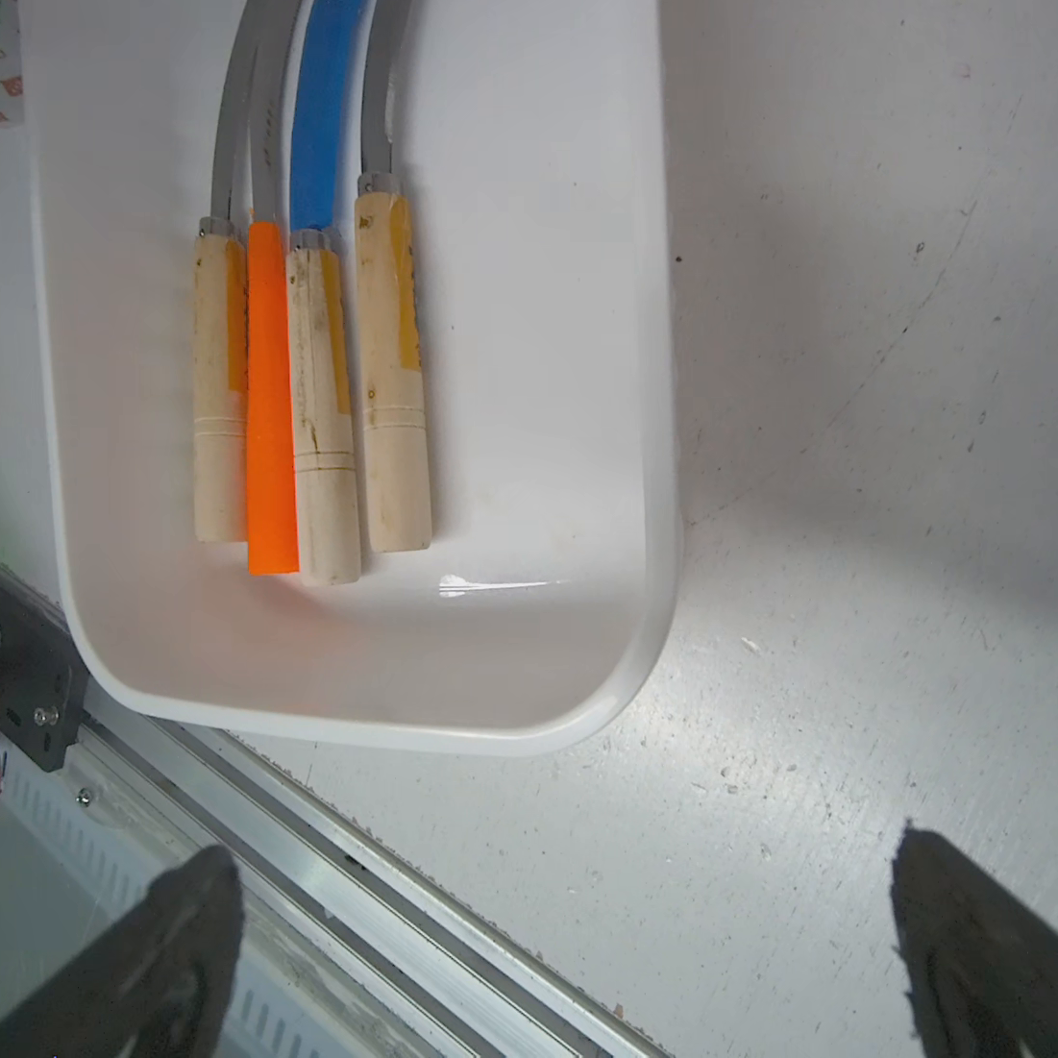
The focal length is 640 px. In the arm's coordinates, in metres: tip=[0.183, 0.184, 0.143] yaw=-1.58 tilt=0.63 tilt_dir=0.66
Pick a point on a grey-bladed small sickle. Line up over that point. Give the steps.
Grey-bladed small sickle: at (378, 155)
Where the gripper would land: (686, 674)
Error right in the image ≈ -0.115 m
Error up in the image ≈ 0.179 m
Image right, in the arm's axes = (cos(yaw), sin(yaw)) = (cos(-1.58), sin(-1.58)) = (-0.009, -1.000)
Image up, in the arm's axes = (-sin(yaw), cos(yaw)) = (1.000, -0.009)
Move = error right × image right + error up × image up = -0.115 × (-0.009, -1.000) + 0.179 × (1.000, -0.009) = (0.180, 0.113) m
Target = tip + move = (0.183, 0.184) + (0.180, 0.113) = (0.363, 0.297) m
Distance to move = √(0.180² + 0.113²) = 0.213 m
Already lined up (within 0.02 m)? 0.213 ≥ 0.02, so no
